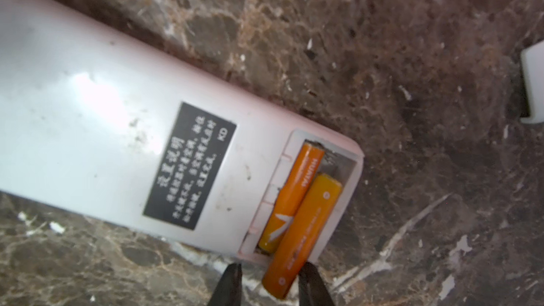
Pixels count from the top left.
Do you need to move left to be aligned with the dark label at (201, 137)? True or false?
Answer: true
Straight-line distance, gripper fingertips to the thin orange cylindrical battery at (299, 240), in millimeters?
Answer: approximately 22 mm
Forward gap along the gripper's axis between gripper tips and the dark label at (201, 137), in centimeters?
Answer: approximately 0.6 cm
